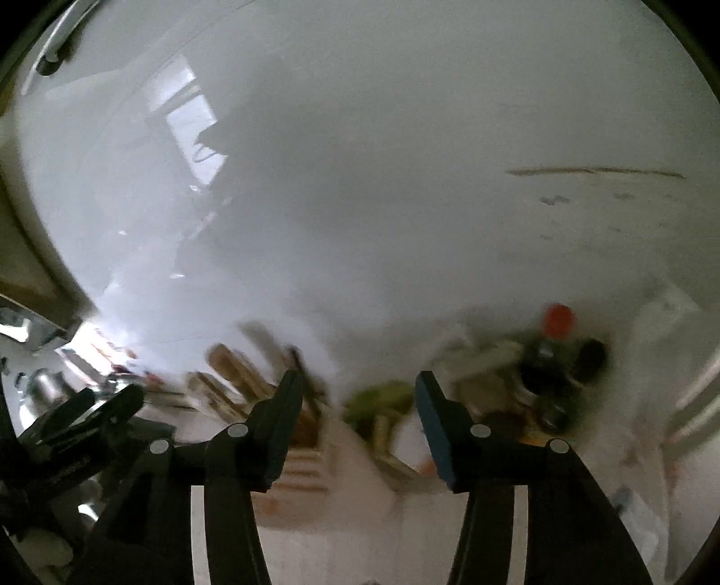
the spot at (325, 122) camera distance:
0.16 metres.
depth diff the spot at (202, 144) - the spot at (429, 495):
-0.15 metres.
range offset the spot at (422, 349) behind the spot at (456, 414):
0.20 metres.
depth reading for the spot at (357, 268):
0.25 metres.
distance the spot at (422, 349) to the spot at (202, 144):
0.28 metres.
